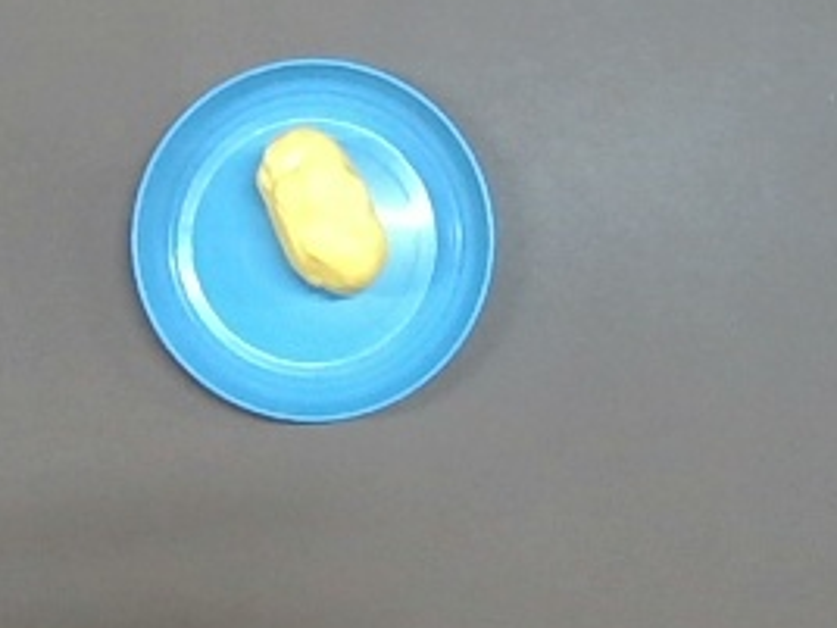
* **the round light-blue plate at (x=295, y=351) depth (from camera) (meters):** 0.671
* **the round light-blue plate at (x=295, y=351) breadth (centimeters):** 19.7
